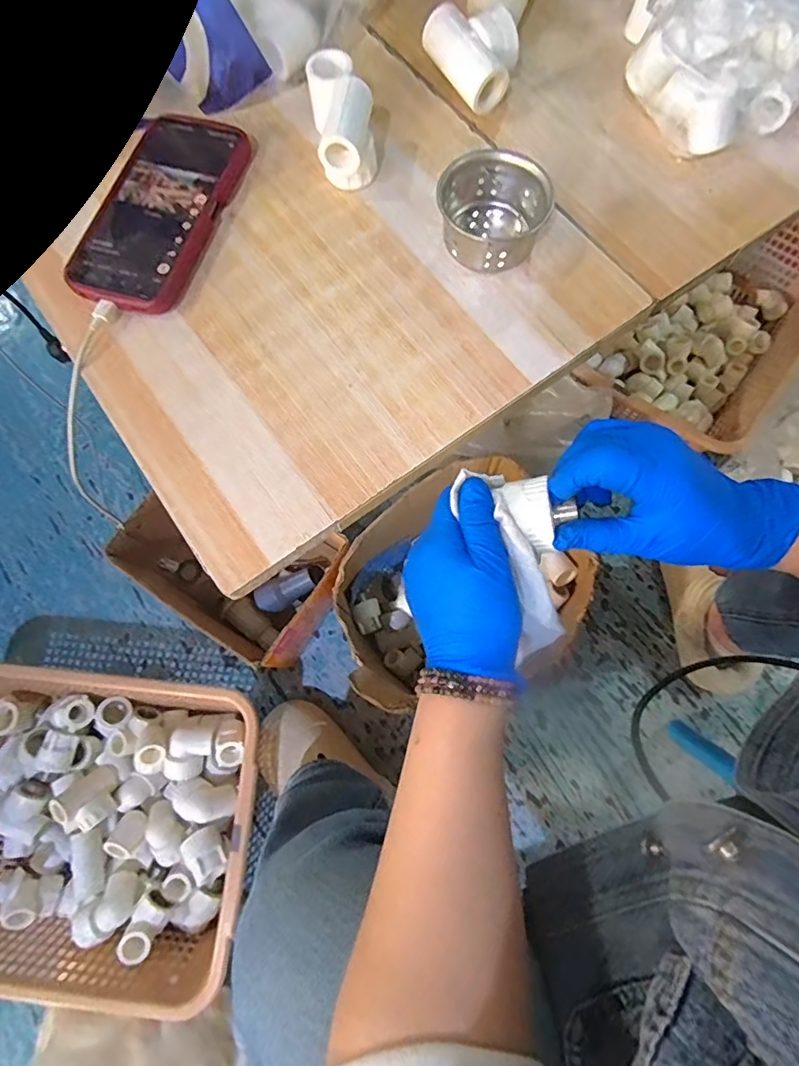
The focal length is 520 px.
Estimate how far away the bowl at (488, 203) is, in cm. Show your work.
Edges: (494, 148), (494, 273)
Actual size across the line of sight ≈ 8.6 cm
Size in the image = 273 - 148 = 125 px
Depth = focal length * actual size / size in the image = 520 * 8.6 / 125 = 35.8 cm
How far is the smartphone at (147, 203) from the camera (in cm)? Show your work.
Edges: (215, 121), (115, 306)
Actual size across the line of sight ≈ 15.4 cm
Size in the image = sqrt((215 - 115)^2 + (306 - 121)^2) = 210 px
Depth = focal length * actual size / size in the image = 520 * 15.4 / 210 = 38.1 cm
